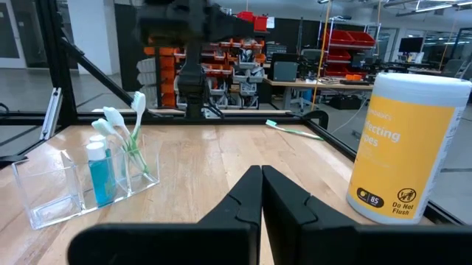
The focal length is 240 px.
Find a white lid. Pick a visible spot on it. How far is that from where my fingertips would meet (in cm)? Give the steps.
Where the fingertips would meet: pixel (259, 174), depth: about 10.9 cm
White lid: pixel (96, 147), depth: about 33.1 cm
Forward = object depth - fingertip depth = 33.1 - 10.9 = 22.2 cm
Right of the fingertips: about -20.7 cm
Down from the fingertips: about 0.1 cm
Straight-line distance = sqrt(forward^2 + right^2 + down^2) = sqrt(22.2^2 + (-20.7)^2 + 0.1^2) = 30.4 cm
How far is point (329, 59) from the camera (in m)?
4.888
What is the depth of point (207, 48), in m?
2.334
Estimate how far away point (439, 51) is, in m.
4.910
